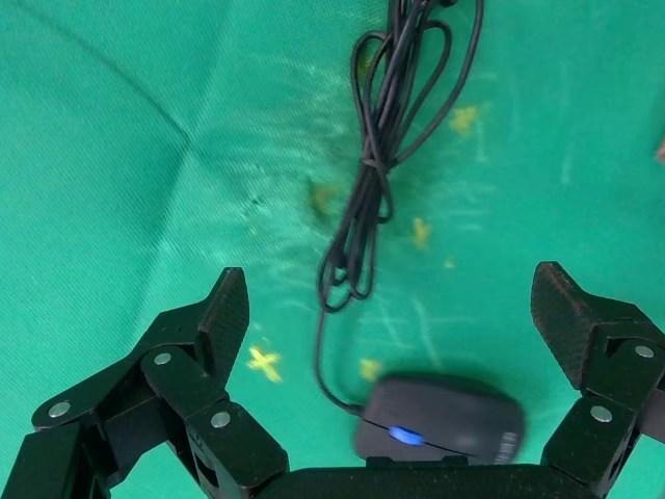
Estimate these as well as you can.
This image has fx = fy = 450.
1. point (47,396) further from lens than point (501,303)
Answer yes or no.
No
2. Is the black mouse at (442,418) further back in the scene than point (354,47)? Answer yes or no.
Yes
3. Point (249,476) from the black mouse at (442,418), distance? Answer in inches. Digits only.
7.8
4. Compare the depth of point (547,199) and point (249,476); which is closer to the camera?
point (249,476)
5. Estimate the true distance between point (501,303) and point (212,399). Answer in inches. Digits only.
7.8
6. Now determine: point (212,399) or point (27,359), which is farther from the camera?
point (27,359)
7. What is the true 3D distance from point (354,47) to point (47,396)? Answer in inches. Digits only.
7.9
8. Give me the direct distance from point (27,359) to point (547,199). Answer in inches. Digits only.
10.1
